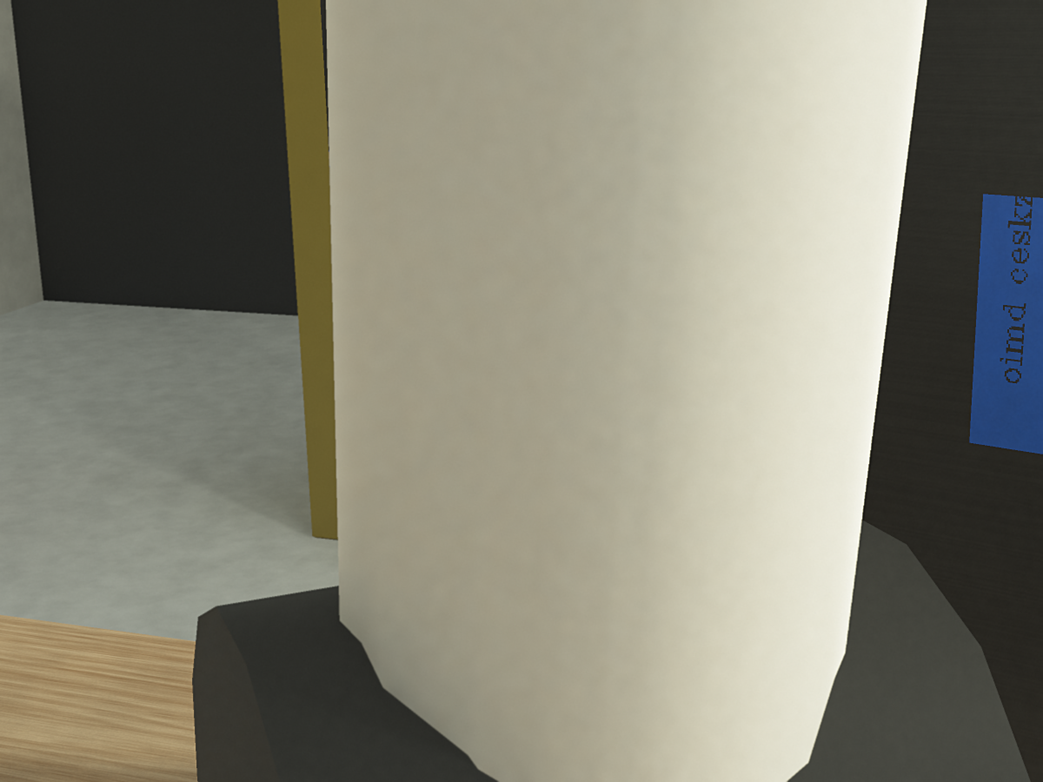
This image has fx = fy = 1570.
Is it point <152, 33> or point <913, 660> that's closer to the camera? Tell me briefly.
Answer: Point <913, 660>, it seems.
Work out how far point <628, 647> is from the camera's viewpoint. Round it. Tell me briefly.
Answer: Roughly 17 cm.
So how far is point <913, 660> from point <628, 647>? Round it. Tell me briefly.
Answer: Somewhere around 5 cm.
At what distance from the camera does point <195, 679> appear? Round it. Tell me briefly.
Answer: Close to 23 cm.
Answer this for the image: point <415, 117> closer to the camera than point <1023, 767>? Reply YES or NO.
Answer: YES.
Let me know the depth of point <989, 529>. Round it. Tell me briefly.
Answer: It's about 31 cm away.
